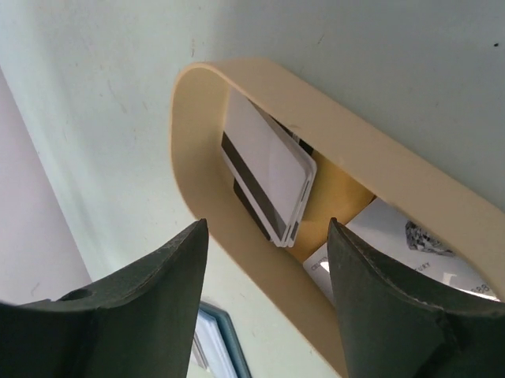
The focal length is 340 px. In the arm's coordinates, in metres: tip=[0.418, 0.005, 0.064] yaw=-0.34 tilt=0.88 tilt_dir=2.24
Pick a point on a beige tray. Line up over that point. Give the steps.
Beige tray: at (468, 224)
Spot straight below the gripper: (297, 211)
Error right in the picture ≈ 0.070 m
Error up in the picture ≈ 0.024 m (measured in the arm's xy plane; from this camera angle, the point appears below the landing spot)
Picture right, in the arm's axes = (cos(yaw), sin(yaw)) = (cos(-0.34), sin(-0.34)) = (0.943, -0.333)
Picture up, in the arm's axes = (-sin(yaw), cos(yaw)) = (0.333, 0.943)
Move = error right × picture right + error up × picture up = 0.070 × (0.943, -0.333) + 0.024 × (0.333, 0.943) = (0.074, -0.001) m
New position = tip + move = (0.418, 0.005) + (0.074, -0.001) = (0.492, 0.004) m
Length of the move = √(0.074² + (-0.001)²) = 0.074 m
Lined up to begin with (within 0.02 m)? 0.074 ≥ 0.02, so no
